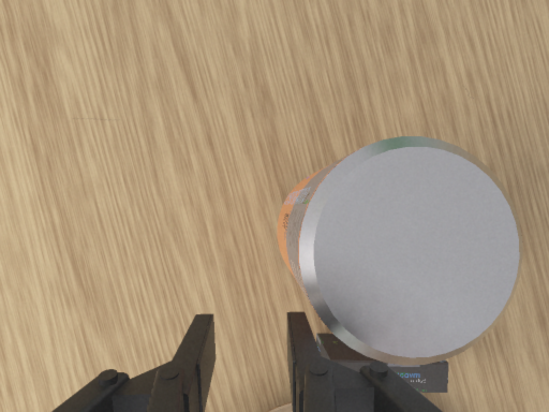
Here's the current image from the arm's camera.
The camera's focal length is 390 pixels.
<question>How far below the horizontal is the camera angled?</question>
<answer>around 86°</answer>
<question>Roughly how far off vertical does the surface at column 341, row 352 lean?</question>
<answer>around 0°</answer>
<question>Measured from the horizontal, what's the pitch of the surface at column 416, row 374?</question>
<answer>around 0°</answer>
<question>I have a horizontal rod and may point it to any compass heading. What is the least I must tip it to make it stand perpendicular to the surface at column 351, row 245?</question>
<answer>around 90°</answer>
